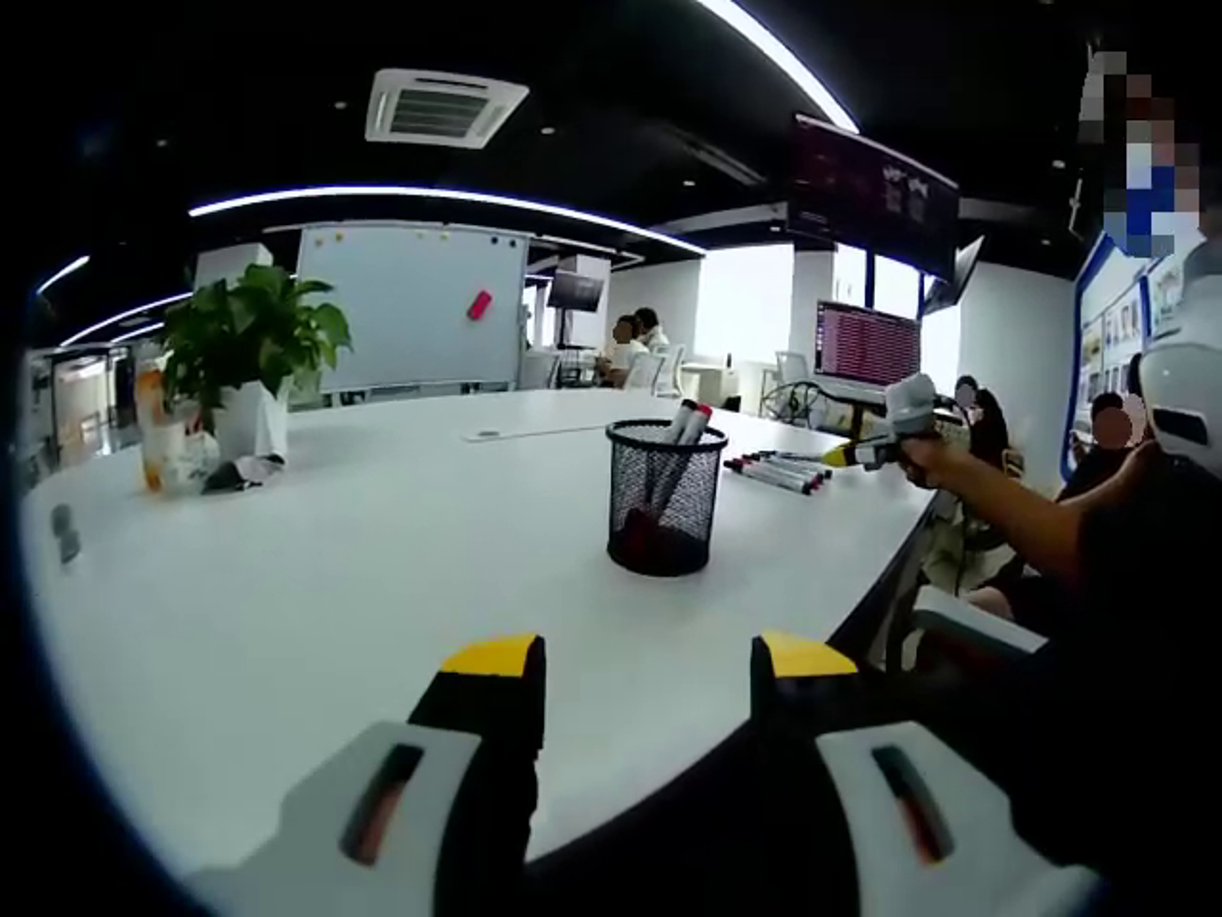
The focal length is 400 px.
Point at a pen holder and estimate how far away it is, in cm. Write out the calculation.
Position in the image: (663, 482)
Edge pixels: (611, 498), (715, 498)
Span in the image = 715 - 611 = 104 px
True span ~ 7.4 cm
Distance from the camera = focal length * true span / span in the image = 400 * 7.4 / 104 = 28.5 cm
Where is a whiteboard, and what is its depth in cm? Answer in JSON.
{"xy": [409, 281], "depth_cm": 114.3}
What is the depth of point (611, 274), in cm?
680.4
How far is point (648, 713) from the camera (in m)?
0.166
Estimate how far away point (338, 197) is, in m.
2.737
